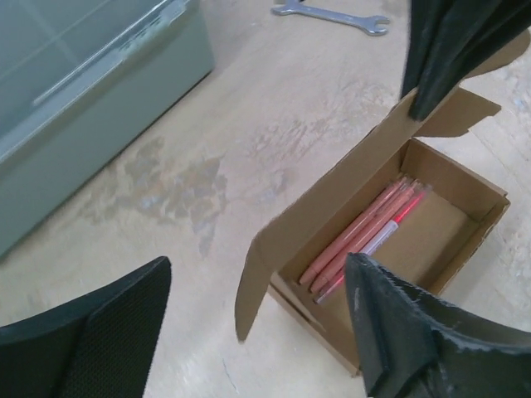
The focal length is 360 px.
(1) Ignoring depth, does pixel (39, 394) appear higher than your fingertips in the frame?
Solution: no
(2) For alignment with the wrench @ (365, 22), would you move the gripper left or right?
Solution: right
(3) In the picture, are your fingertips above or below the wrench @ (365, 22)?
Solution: below
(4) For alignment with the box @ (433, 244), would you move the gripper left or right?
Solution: right
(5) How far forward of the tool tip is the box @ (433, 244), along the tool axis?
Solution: 0.102 m
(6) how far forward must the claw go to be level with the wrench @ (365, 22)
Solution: 0.403 m
